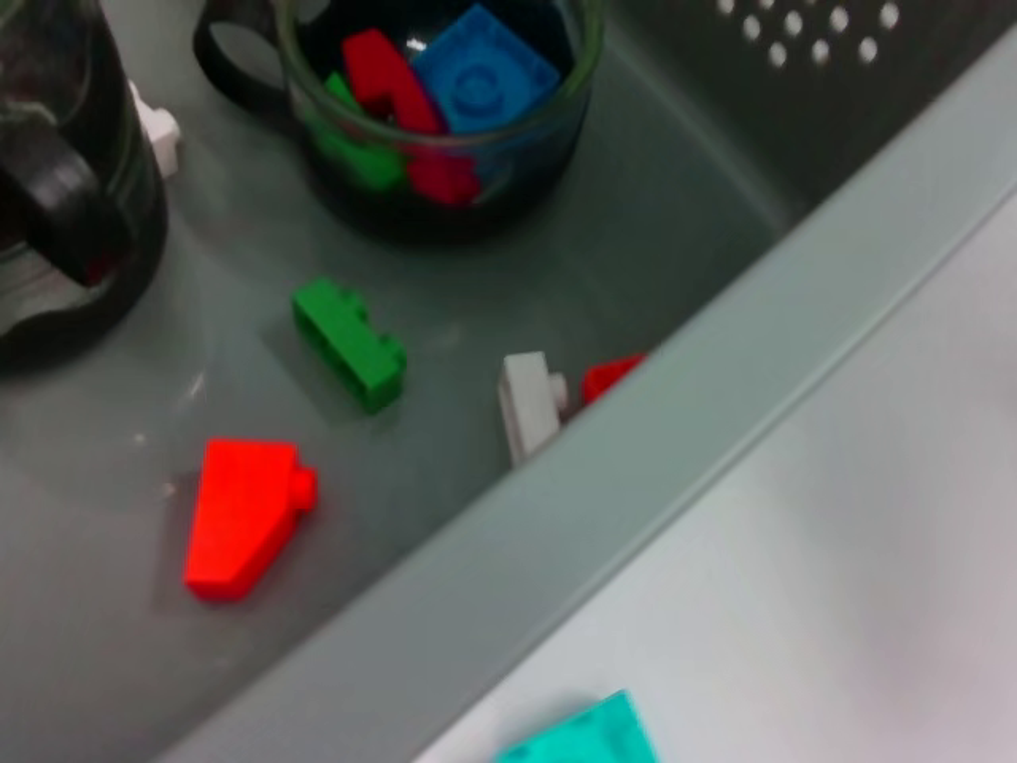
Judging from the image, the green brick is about 32 millimetres long.
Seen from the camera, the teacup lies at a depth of 225 millimetres.
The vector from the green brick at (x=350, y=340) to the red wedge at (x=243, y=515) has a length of 44 millimetres.
